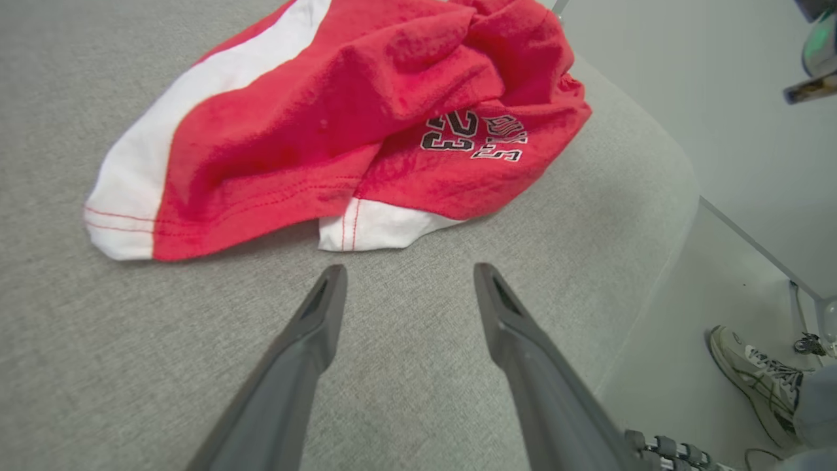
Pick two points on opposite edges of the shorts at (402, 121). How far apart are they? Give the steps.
Real span ≈ 23.4 cm
Edges: (122, 136), (591, 111)
Span in the image = sqrt((591 - 122)^2 + (136 - 111)^2) = 470 px
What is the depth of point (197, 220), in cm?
13.2
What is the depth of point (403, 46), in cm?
14.3
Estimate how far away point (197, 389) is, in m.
0.113
